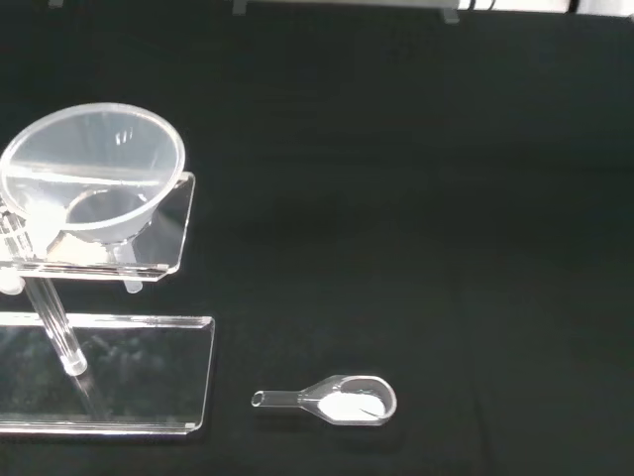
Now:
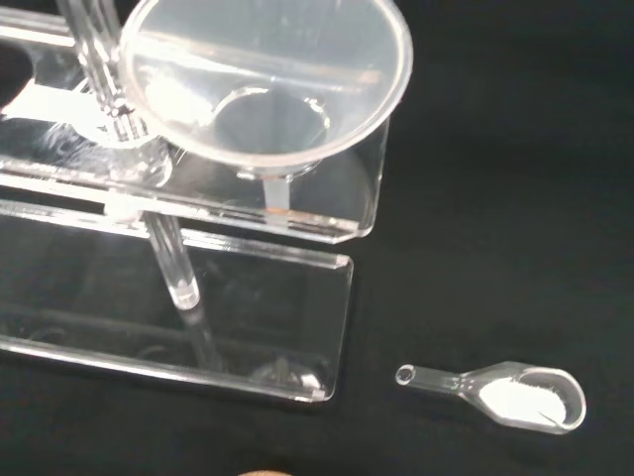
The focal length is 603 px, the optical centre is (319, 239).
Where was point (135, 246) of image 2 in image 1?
[32, 333]
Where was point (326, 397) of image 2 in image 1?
[196, 426]
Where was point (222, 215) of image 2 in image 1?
[76, 273]
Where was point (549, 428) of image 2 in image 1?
[372, 422]
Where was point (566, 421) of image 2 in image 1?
[383, 414]
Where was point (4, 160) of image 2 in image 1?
out of view
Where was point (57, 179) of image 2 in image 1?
out of view
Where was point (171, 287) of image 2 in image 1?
[61, 356]
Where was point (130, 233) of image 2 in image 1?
[27, 322]
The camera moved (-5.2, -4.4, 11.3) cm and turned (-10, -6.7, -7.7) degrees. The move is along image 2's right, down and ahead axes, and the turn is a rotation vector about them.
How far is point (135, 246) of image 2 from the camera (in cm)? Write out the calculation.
In image 1: (32, 333)
Lens distortion: small
Corrected for the turn = (32, 333) rotated by (10, 6.7, 7.7) degrees = (113, 193)
Parallax in y = 193 - 246 = -53 px
Pixels from centre = 193 - 239 = -46 px
Depth = (focal length × move down - pixels from centre × move ahead) / parallax = (603 × (-4.4) - (-46) × 11.3) / (-53) = (-2653.2 - (-519.8)) / (-53) = -2133.4 / (-53) = 40.3 cm
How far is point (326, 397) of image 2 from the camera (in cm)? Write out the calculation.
In image 1: (196, 426)
Lens distortion: small
Corrected for the turn = (196, 426) rotated by (10, 6.7, 7.7) degrees = (255, 301)
Parallax in y = 301 - 397 = -96 px
Pixels from centre = 301 - 239 = 62 px
Depth = (focal length × move down - pixels from centre × move ahead) / parallax = (603 × (-4.4) - 62 × 11.3) / (-96) = (-2653.2 - 700.6) / (-96) = -3353.8 / (-96) = 34.9 cm
